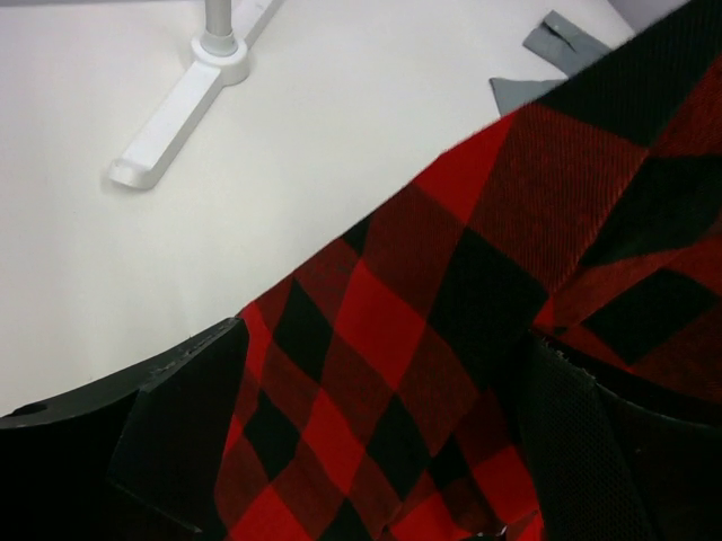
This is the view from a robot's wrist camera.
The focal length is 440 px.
### Check which of the spot at 314,161 and the spot at 80,189 is farther from the camera.
spot at 314,161

### Check which of the spot at 248,97 and the spot at 156,386 is farther from the camera.
spot at 248,97

### Check which of the spot at 632,414 and the spot at 684,209 is farther from the camera.
spot at 684,209

### Not the pixel distance, the real one: how far is the spot at 80,189 from the spot at 213,429? Use m. Number only.
0.345

